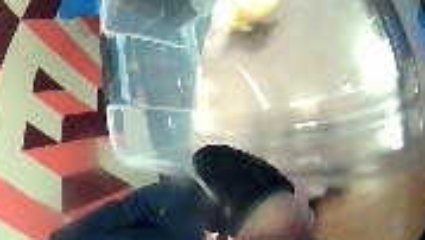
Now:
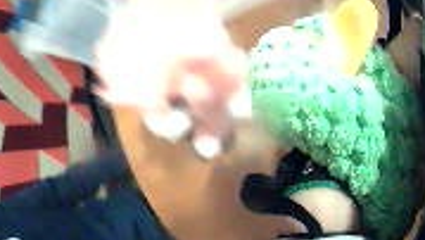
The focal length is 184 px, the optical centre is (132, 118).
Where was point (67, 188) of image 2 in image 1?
[133, 209]
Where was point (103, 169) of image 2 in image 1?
[168, 194]
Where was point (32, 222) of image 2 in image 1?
out of view
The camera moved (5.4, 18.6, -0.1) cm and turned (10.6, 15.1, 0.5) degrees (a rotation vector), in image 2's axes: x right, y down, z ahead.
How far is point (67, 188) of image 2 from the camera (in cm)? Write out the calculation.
Match in image 1: (133, 209)
Lens distortion: too large to triangulate
Estimated depth: about 46.4 cm
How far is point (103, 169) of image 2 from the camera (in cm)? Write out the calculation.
Match in image 1: (168, 194)
Lens distortion: too large to triangulate
Estimated depth: about 48.8 cm
